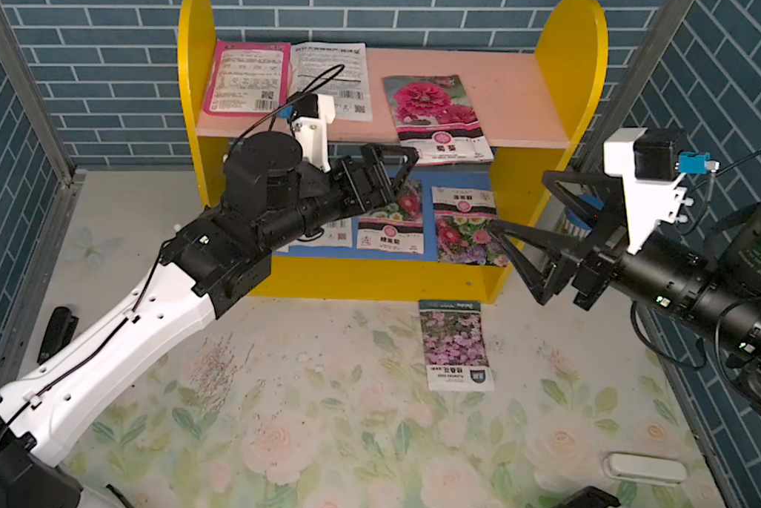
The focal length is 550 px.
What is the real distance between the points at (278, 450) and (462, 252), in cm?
43.5
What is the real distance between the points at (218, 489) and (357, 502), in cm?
20.6
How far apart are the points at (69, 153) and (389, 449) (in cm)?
92.5
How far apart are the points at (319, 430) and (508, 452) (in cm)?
29.6
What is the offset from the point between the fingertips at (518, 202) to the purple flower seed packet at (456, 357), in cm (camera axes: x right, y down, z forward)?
6.2, 25.5, 43.2
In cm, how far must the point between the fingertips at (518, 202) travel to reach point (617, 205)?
8.5
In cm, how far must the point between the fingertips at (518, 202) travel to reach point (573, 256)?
10.6
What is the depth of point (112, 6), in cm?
97.0
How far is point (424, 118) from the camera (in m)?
0.728
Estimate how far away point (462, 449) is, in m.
0.851
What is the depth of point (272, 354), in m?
0.951
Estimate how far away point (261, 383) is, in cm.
91.8
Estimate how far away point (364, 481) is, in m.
0.825
